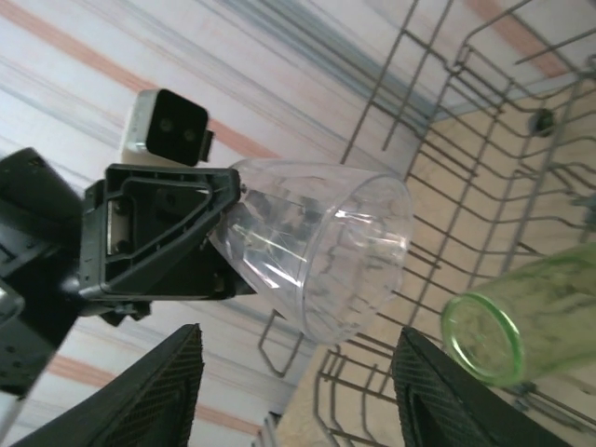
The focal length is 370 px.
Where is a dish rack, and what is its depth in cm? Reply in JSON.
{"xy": [501, 176], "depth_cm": 48.1}
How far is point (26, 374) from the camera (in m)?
0.27
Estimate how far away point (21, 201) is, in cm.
23.4
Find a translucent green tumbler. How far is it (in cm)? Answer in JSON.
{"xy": [524, 326], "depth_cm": 22.2}
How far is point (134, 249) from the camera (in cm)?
17.7
